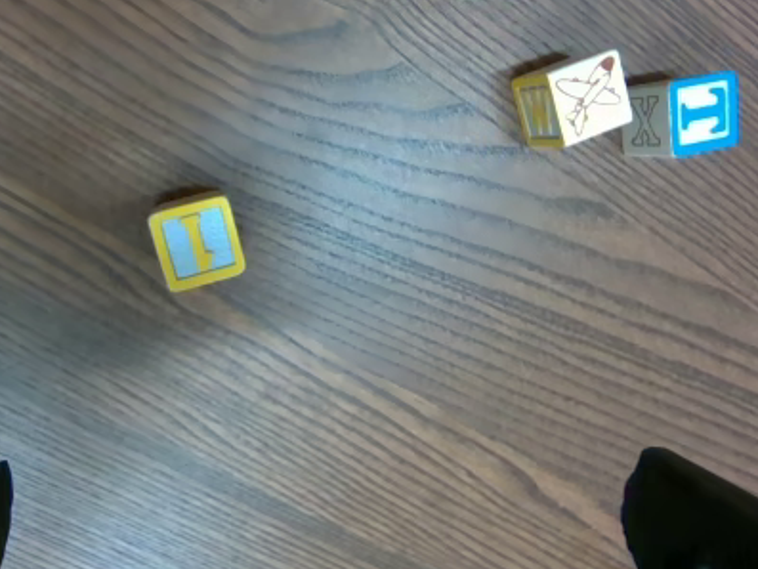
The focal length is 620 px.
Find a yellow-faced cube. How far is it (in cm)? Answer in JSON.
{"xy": [191, 226], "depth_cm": 22.4}
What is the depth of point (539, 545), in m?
0.310
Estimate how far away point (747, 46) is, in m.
0.275
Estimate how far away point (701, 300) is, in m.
0.297
